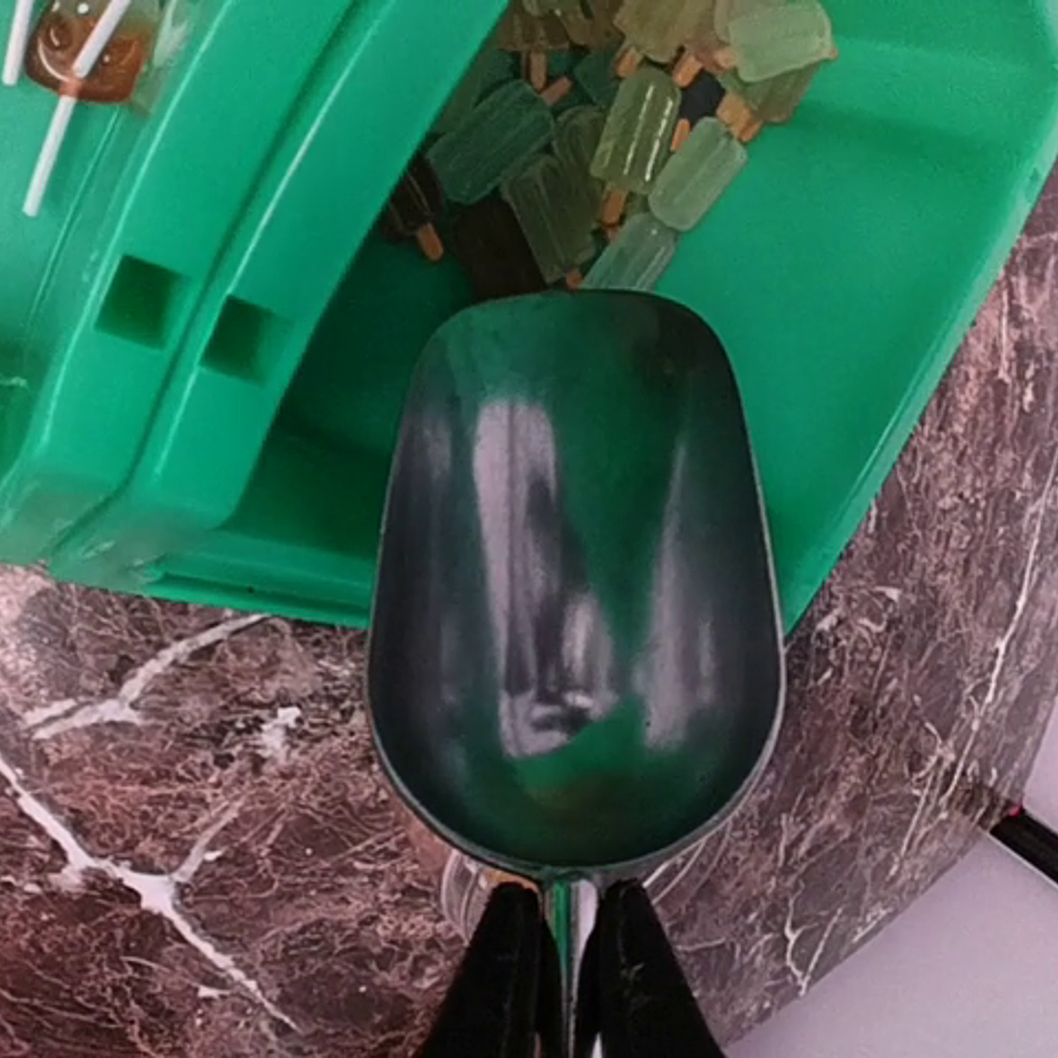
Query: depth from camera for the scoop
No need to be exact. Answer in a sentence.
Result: I'd say 100 mm.
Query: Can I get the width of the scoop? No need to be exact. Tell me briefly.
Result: The scoop: about 57 mm.
